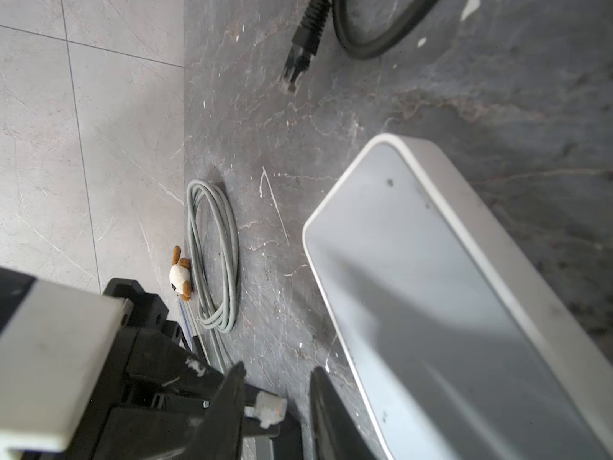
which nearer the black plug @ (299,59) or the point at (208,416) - The point at (208,416)
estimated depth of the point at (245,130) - 23.8 centimeters
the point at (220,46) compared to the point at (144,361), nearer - The point at (144,361)
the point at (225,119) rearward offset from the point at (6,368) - 23.5 centimeters
